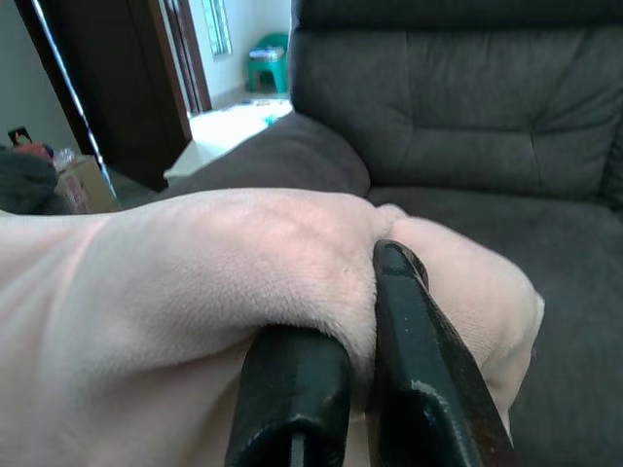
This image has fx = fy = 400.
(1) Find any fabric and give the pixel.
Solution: <214, 262>
